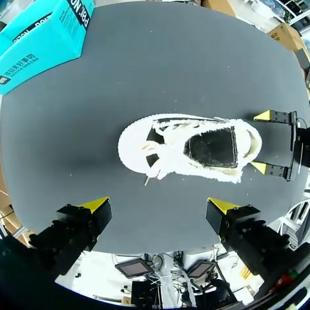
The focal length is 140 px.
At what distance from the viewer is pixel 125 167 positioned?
0.822 ft

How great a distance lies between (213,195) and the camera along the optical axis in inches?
10.50

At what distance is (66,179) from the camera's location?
0.249 m

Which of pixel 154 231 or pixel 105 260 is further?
pixel 105 260

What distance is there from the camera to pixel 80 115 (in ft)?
0.762

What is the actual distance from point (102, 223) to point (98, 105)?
0.706 feet

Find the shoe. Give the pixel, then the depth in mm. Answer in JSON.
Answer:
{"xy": [191, 144], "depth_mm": 169}

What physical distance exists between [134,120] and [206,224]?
0.929 ft

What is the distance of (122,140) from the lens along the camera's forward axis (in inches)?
8.50

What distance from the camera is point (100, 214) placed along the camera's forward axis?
88 mm

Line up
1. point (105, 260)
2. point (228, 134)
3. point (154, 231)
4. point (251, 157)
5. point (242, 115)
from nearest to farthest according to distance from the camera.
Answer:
point (228, 134)
point (251, 157)
point (242, 115)
point (154, 231)
point (105, 260)

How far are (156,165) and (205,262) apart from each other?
114.2 centimetres

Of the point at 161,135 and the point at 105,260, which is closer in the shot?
the point at 161,135

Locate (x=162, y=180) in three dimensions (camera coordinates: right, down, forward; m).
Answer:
(0.014, 0.049, 0.257)

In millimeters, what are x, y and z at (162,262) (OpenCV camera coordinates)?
(58, 905, 882)

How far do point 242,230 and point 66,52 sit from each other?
368mm

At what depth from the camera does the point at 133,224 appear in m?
0.269

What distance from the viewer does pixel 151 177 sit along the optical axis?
25.5cm
